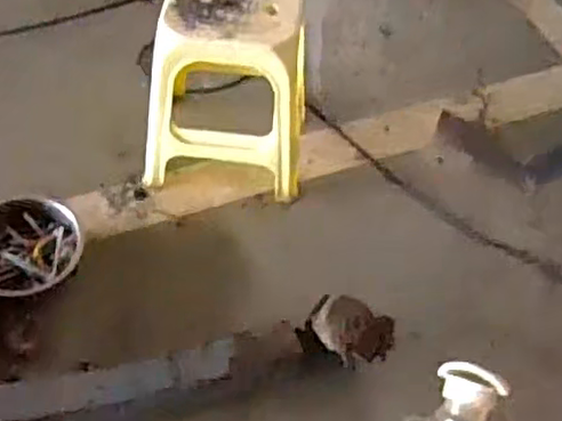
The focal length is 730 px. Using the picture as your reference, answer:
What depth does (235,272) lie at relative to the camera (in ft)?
5.228

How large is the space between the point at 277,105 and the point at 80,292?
599 millimetres

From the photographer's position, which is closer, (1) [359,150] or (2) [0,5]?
(1) [359,150]

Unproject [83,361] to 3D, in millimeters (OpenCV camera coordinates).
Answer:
(-415, 317, 1505)

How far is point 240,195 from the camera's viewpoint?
1912 millimetres

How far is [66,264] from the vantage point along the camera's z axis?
62.61 inches

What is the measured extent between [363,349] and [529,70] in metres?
1.211

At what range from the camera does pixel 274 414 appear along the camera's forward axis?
1409 mm

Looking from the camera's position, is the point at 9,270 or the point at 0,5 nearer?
the point at 9,270

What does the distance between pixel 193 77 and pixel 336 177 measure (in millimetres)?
515

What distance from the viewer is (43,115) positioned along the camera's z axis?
2488 mm

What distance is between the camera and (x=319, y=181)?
6.032ft

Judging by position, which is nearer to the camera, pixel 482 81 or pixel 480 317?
pixel 480 317

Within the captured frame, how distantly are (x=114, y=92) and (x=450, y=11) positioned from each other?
114.5 centimetres

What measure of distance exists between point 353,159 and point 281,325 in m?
0.633

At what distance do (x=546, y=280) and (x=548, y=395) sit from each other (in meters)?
0.261

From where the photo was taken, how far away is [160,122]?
5.467 ft

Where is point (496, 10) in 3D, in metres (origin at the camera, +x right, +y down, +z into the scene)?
(0.636, -0.593, 2.240)

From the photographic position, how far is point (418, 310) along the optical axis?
1608 millimetres

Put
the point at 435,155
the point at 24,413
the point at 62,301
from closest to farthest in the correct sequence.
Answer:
the point at 24,413, the point at 62,301, the point at 435,155

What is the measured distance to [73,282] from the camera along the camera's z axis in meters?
1.583

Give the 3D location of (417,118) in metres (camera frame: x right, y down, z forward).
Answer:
(0.376, -0.256, 2.069)

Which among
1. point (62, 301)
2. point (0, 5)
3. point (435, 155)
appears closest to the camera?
point (62, 301)
